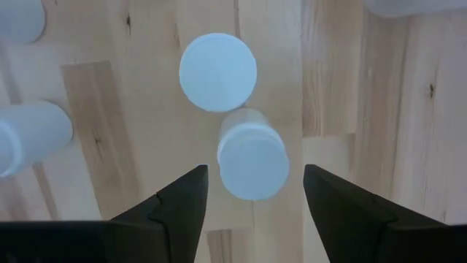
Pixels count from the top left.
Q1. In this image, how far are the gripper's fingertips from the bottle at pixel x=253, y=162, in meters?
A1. 0.011

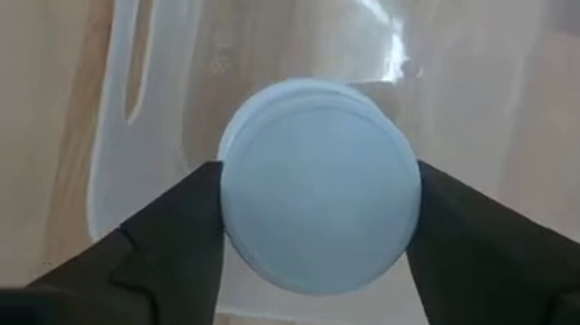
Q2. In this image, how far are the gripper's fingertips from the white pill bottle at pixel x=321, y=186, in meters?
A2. 0.012

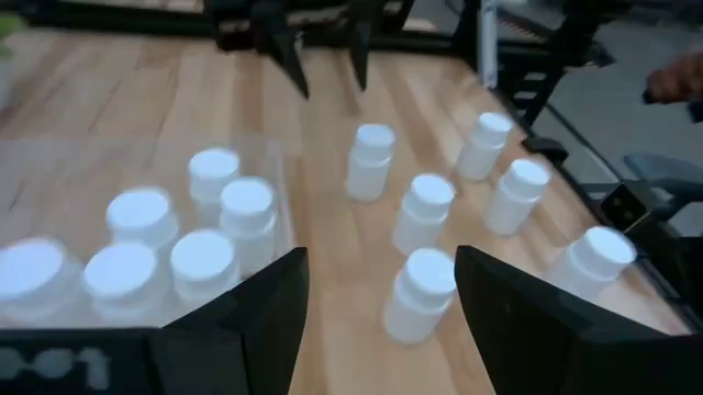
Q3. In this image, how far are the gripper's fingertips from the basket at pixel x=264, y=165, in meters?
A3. 0.299

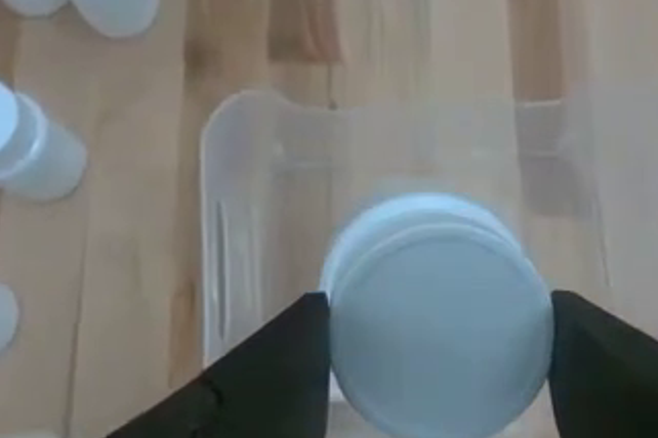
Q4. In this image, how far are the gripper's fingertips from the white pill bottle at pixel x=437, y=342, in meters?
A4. 0.006

